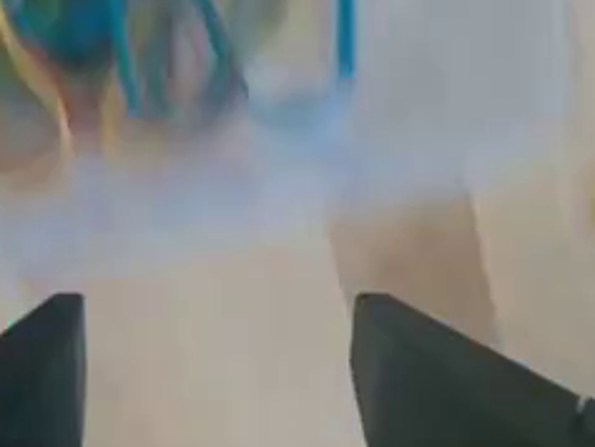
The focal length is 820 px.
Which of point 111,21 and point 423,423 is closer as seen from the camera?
point 423,423

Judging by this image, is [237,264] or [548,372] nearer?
[237,264]

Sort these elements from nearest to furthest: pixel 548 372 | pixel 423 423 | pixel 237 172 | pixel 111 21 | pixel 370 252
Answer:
1. pixel 423 423
2. pixel 111 21
3. pixel 237 172
4. pixel 370 252
5. pixel 548 372

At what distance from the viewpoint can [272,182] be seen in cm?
24.6

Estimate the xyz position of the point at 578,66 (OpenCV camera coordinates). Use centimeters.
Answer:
(8.5, -4.9, 27.8)

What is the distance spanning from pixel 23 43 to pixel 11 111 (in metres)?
0.019

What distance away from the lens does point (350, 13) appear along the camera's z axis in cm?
24.6

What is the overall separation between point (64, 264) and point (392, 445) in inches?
5.95

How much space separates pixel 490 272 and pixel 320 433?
0.075 m

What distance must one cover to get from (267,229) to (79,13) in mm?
84

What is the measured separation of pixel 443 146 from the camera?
26.5 cm

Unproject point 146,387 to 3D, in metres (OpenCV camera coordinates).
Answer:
(-0.045, 0.049, 0.242)

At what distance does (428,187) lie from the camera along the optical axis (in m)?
0.265

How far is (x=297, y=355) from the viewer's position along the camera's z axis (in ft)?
0.847

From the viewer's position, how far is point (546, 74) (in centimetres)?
27.4

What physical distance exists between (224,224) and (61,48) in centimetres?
7.0

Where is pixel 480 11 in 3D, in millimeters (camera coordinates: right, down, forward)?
(53, -64, 262)

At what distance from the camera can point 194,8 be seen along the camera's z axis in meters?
0.227

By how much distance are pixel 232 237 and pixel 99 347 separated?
51 mm

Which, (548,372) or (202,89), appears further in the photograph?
(548,372)

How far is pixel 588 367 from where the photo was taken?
0.298 meters

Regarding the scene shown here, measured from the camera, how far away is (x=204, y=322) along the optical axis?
245mm

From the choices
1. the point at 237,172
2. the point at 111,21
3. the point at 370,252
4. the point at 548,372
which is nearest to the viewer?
the point at 111,21
